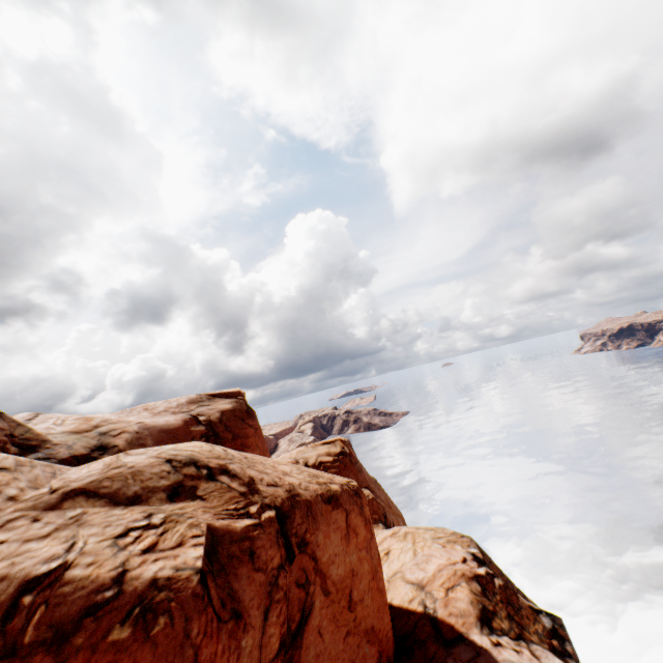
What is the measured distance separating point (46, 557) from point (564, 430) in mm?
96220

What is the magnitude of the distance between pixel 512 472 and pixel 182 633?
235 ft

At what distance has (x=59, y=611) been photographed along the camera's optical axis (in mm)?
6574

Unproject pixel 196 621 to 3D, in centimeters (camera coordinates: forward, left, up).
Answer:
(726, 296, -634)

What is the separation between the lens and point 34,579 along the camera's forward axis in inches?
272

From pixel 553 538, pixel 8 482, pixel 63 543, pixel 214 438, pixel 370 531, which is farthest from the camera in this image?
pixel 553 538

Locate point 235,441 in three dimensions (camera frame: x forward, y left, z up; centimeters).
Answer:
(2003, 579, -667)

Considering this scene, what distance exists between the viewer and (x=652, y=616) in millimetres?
29016

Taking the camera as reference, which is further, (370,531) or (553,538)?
(553,538)

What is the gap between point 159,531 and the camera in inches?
350

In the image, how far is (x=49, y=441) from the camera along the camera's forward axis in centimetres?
1305

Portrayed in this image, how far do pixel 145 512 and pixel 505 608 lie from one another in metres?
17.4

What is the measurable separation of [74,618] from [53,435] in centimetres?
989

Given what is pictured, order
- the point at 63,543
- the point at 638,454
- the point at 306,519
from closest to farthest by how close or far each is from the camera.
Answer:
the point at 63,543 < the point at 306,519 < the point at 638,454

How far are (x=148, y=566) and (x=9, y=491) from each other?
16.9 ft

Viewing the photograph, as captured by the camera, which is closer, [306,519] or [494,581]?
[306,519]

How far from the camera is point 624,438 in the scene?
216ft

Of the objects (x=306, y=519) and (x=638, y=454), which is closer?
(x=306, y=519)

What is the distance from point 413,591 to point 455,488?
5229 centimetres

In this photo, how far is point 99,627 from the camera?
6512mm

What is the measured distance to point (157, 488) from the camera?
10.8 metres

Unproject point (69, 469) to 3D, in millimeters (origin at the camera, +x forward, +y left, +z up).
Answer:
(11305, 8920, -4716)

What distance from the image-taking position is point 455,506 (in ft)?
187
